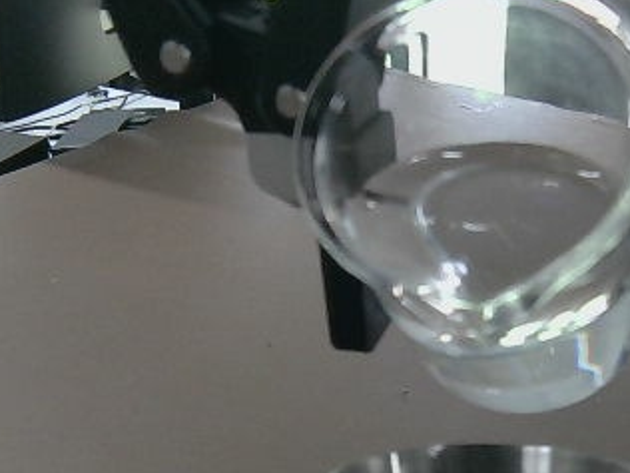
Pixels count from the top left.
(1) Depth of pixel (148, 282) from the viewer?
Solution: 65.5 cm.
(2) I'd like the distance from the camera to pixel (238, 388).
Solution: 52.8 cm.
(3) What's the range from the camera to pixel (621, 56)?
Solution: 14.1 cm.
